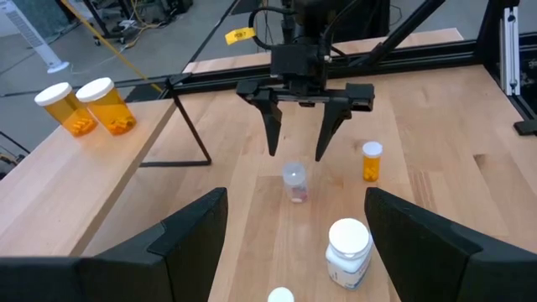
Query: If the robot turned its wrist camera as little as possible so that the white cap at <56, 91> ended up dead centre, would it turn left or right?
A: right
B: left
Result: B
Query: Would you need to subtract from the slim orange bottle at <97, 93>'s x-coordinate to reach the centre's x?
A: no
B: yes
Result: A
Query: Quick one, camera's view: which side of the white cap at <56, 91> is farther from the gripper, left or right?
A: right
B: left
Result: B
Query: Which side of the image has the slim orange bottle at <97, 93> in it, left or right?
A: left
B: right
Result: A
